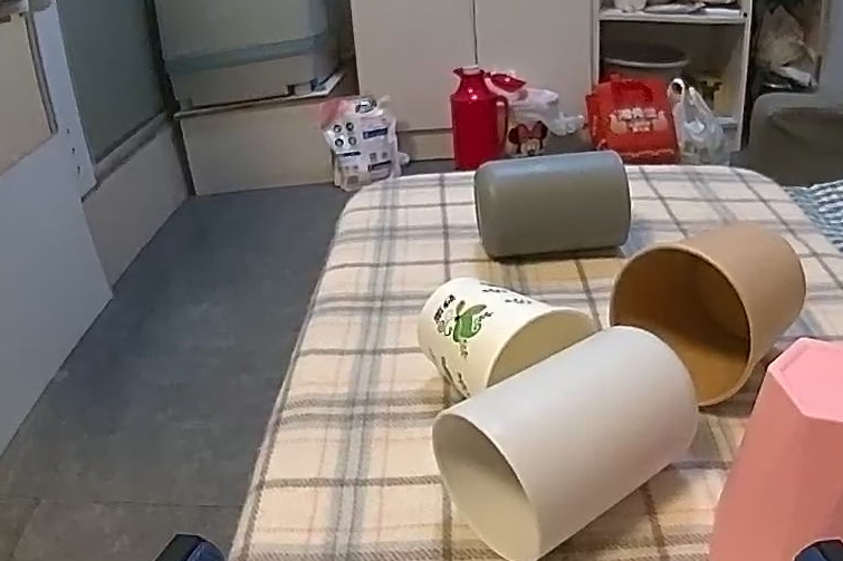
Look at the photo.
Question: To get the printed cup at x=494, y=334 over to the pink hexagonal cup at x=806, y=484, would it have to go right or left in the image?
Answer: Right

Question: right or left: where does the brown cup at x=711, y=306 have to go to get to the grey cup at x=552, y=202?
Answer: Left

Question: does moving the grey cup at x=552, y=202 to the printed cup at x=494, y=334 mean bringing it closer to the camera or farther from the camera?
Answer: Closer

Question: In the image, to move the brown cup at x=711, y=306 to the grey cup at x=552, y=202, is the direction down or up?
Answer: Up

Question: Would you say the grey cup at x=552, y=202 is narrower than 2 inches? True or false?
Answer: False

